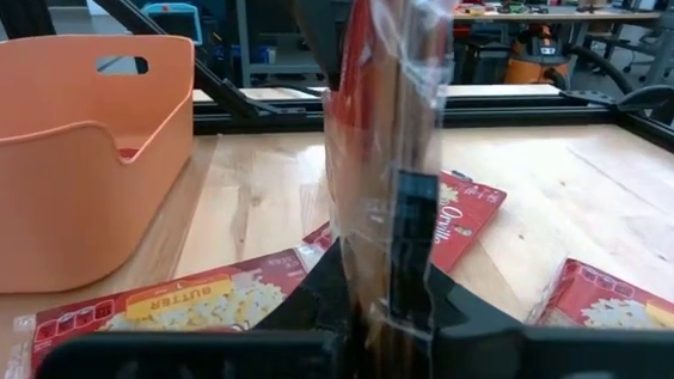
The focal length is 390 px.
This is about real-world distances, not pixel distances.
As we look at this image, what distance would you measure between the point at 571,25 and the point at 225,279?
3.37 m

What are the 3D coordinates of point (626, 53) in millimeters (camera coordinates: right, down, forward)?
(2435, -1147, 3299)

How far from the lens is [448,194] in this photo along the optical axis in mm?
342

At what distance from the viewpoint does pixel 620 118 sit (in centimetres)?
52.8

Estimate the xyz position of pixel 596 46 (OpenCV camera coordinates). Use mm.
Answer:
(2197, -1215, 3310)

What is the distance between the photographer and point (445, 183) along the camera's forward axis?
1.174 ft

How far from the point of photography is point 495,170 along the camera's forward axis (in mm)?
414

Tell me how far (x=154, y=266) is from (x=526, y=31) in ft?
10.13

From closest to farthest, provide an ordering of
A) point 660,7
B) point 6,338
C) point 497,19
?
point 6,338, point 497,19, point 660,7

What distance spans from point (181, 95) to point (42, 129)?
14.7 cm

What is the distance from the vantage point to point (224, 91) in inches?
17.73

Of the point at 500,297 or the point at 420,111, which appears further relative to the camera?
the point at 500,297

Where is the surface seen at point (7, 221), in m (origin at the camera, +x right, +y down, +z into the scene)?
(-0.180, 0.018, 0.202)

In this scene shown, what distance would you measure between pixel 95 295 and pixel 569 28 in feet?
11.23

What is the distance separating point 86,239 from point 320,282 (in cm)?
21.8

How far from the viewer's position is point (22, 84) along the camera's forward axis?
360 mm

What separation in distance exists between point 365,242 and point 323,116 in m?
0.42

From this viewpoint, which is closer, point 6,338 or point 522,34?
point 6,338

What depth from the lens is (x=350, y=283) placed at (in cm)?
7.5

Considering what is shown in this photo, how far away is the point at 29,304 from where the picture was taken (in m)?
0.24

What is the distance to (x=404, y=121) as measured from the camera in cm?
6.7

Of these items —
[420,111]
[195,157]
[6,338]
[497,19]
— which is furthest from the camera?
[497,19]
